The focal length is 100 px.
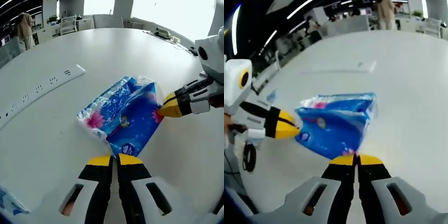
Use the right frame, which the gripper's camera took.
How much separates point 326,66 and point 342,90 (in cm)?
15.1

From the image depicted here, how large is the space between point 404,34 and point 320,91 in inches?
22.43

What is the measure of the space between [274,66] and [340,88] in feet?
6.875

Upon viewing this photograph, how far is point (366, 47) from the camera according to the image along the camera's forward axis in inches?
12.11

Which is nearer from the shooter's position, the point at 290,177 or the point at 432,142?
the point at 432,142

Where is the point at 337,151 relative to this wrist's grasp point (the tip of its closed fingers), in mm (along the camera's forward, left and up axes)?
(7, 33, -4)

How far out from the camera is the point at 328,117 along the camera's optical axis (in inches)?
5.83

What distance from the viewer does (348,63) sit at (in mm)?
271

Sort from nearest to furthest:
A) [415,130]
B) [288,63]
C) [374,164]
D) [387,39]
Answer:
[374,164] → [415,130] → [387,39] → [288,63]

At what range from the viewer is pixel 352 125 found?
0.416 feet

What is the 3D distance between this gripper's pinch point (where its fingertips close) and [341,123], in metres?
0.047

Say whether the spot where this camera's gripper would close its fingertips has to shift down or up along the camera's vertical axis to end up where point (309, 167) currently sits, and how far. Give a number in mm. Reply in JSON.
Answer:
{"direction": "down", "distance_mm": 35}

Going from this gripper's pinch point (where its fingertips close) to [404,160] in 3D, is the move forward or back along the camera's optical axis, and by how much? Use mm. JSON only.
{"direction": "back", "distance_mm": 34}

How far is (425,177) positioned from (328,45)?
70.8 centimetres

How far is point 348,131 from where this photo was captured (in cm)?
13.5

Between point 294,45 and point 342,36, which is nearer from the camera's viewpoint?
point 342,36

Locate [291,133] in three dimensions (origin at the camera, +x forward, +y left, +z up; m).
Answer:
(0.156, 0.078, -0.037)

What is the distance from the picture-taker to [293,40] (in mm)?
3188

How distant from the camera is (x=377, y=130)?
0.425ft

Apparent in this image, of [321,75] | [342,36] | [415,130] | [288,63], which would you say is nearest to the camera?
[415,130]

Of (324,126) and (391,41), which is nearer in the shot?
(324,126)

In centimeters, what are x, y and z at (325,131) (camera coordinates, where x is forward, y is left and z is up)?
(15.4, 1.6, -3.0)

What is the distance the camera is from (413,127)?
0.352 feet

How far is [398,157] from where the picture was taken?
97mm

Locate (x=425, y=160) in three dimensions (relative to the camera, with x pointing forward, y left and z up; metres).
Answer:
(0.075, -0.110, -0.065)

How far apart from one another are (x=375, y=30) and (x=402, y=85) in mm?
655

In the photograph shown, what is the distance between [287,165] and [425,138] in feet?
0.771
